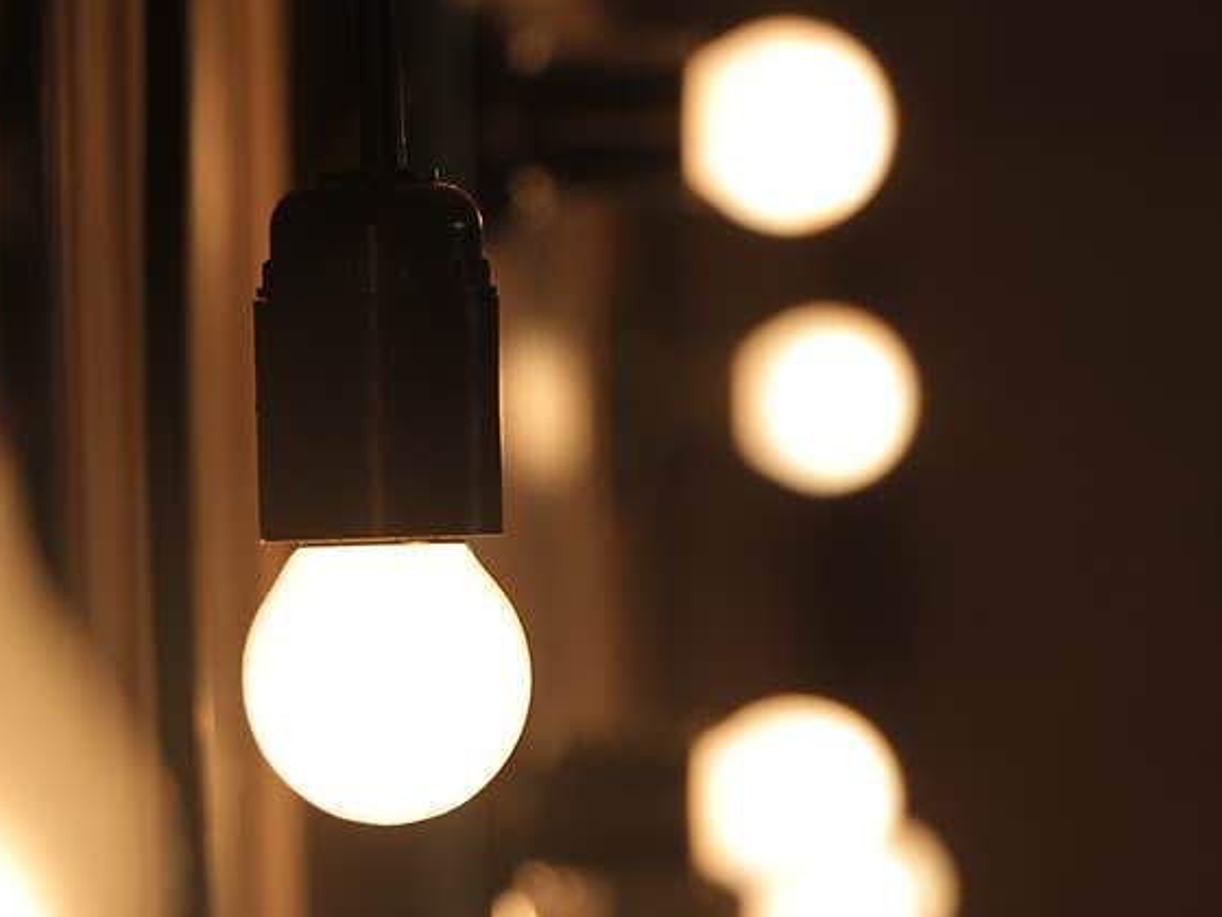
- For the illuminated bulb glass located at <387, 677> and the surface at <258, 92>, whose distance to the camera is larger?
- My answer is the surface at <258, 92>.
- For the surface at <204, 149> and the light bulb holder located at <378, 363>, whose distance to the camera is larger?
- My answer is the surface at <204, 149>.
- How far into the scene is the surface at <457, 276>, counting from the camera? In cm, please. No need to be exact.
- I'd say 56 cm.
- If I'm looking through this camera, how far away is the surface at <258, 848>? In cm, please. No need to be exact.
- Looks like 73 cm.
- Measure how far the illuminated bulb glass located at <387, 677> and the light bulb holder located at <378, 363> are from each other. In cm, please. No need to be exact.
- It comes to 5 cm.
